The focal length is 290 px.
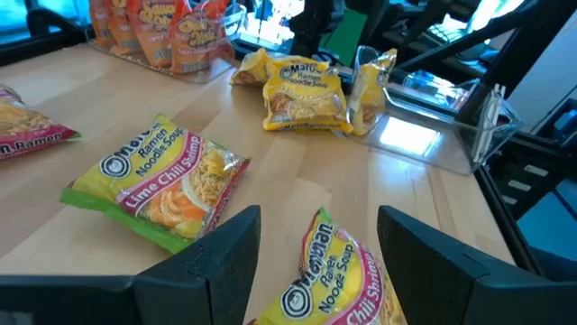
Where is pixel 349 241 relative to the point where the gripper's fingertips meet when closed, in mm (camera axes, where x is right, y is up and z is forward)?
(40, -46, 139)

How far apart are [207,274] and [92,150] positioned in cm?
33.3

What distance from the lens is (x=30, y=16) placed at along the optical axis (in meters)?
0.48

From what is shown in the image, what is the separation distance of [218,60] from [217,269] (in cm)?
53.4

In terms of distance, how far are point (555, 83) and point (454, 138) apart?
10.574 feet

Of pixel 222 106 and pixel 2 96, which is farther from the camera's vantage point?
pixel 222 106

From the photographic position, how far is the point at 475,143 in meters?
0.49

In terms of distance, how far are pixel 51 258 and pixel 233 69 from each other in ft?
1.46

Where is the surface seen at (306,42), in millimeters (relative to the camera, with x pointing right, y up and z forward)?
(31, 237, 562)

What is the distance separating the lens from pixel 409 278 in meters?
0.08

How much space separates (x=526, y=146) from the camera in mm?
588

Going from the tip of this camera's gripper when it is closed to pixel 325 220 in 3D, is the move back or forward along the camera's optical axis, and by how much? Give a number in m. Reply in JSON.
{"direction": "forward", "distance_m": 0.155}

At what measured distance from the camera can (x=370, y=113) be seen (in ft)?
1.53

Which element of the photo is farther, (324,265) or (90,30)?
(90,30)

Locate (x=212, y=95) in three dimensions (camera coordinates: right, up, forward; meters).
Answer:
(-0.129, 0.115, 0.478)

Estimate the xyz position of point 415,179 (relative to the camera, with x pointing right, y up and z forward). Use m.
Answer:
(0.184, -0.020, 0.432)

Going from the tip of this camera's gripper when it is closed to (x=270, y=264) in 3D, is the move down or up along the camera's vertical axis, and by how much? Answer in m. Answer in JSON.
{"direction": "down", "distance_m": 0.072}

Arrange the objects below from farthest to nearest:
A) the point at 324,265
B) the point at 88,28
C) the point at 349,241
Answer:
the point at 88,28
the point at 349,241
the point at 324,265

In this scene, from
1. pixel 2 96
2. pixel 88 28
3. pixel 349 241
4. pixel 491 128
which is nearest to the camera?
pixel 349 241

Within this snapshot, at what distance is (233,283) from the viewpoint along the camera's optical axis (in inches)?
2.91

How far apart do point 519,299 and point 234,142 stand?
371 millimetres

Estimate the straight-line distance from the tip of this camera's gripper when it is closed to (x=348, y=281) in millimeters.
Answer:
131

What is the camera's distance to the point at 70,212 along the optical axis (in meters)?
0.26

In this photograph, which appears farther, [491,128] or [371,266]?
[491,128]

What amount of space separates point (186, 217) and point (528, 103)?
371.2 centimetres

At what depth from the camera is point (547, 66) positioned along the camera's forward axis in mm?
2717

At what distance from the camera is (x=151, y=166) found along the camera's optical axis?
262 mm
